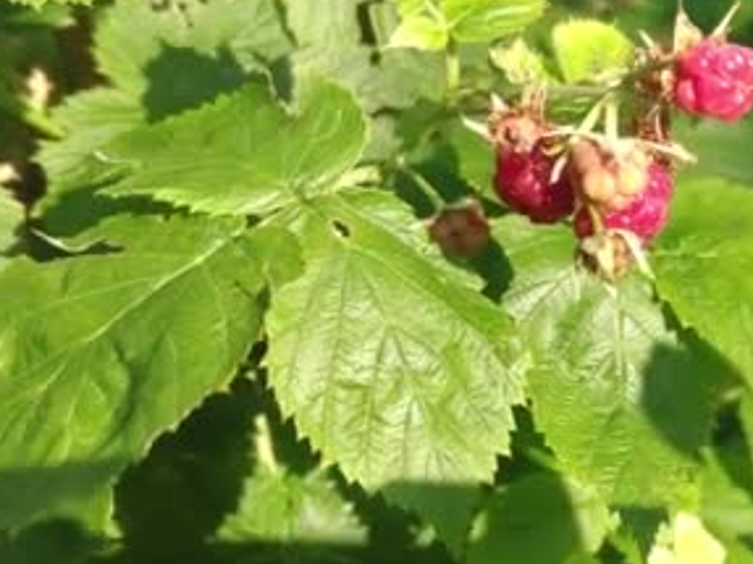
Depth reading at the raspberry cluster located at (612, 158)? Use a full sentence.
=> Looking through the camera, the raspberry cluster located at (612, 158) is about 51.3 centimeters away.
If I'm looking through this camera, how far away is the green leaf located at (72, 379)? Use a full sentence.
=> The green leaf located at (72, 379) sits 52.2 centimeters from the camera.
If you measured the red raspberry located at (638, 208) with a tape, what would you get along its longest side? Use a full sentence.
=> Taking its longest dimension, the red raspberry located at (638, 208) measures about 1.9 centimeters.
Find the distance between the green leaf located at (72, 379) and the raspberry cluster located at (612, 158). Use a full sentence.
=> The vector from the green leaf located at (72, 379) to the raspberry cluster located at (612, 158) has a length of 10.1 centimeters.
